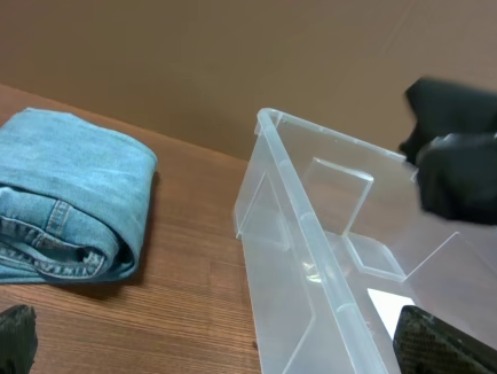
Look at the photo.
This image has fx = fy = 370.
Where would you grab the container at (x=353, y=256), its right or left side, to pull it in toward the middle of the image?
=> left
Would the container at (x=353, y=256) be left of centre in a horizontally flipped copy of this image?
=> yes
